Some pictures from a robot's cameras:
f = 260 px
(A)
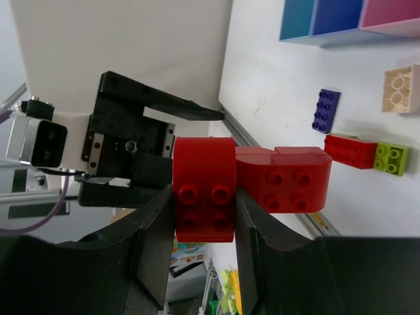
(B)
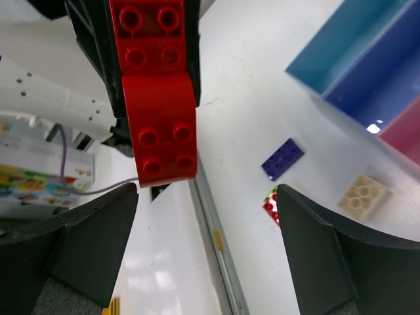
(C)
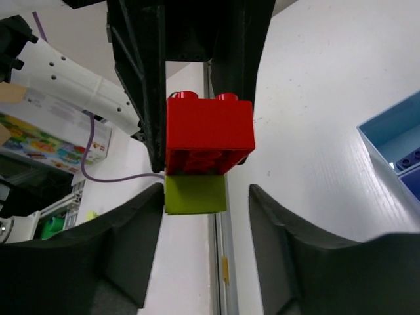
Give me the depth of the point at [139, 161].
68.6 cm
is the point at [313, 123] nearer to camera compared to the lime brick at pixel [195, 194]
no
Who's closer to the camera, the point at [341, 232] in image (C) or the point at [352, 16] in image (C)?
the point at [341, 232] in image (C)
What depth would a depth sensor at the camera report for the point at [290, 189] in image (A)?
14.7 cm
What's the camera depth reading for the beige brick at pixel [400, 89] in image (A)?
26.4 cm
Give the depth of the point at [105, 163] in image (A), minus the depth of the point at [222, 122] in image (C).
17.7 cm
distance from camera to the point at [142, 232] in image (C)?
10.8 cm
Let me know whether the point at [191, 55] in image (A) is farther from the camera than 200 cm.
no
